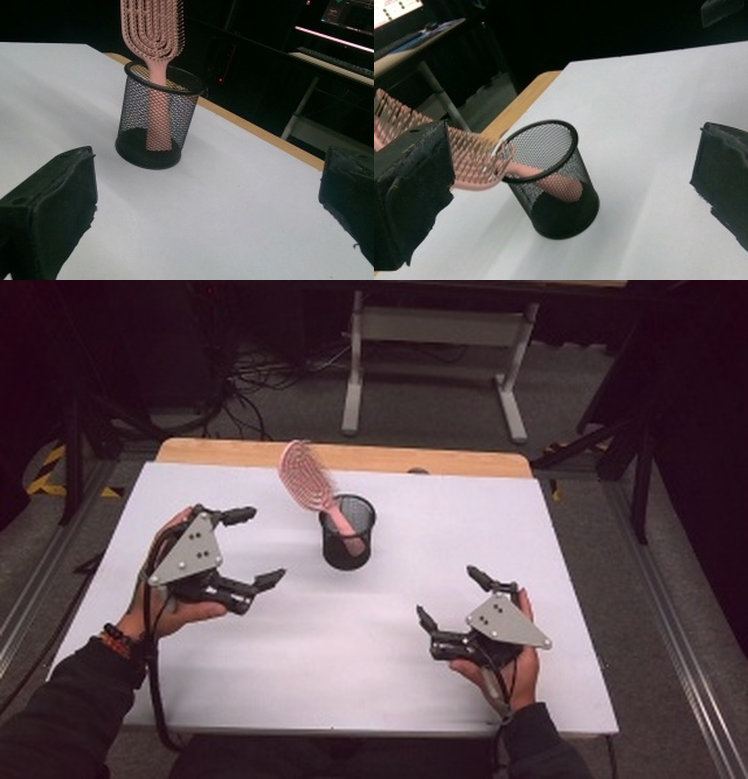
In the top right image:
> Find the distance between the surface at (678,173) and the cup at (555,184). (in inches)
6.0 inches.
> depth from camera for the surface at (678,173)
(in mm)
321 millimeters.
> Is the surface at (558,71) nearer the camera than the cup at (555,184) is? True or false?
False.
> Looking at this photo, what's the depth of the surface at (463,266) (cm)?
31.8 centimeters.
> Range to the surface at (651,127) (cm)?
39.8 centimeters.
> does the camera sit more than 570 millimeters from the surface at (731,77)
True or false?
False.
